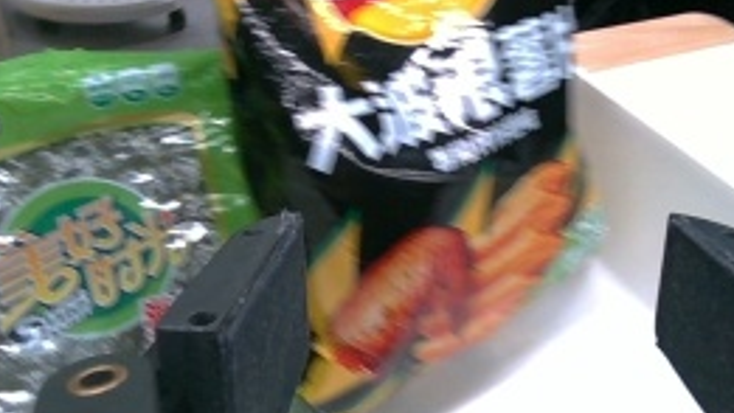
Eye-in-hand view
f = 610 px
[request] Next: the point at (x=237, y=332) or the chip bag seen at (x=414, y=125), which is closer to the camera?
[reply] The point at (x=237, y=332)
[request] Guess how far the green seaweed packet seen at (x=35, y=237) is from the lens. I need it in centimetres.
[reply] 19 centimetres
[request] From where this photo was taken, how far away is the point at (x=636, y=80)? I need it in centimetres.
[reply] 44 centimetres
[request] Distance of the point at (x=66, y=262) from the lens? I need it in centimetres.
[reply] 20 centimetres
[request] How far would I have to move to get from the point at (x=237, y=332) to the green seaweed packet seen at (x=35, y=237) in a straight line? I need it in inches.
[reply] 6 inches
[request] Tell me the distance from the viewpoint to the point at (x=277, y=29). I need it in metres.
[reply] 0.17 metres
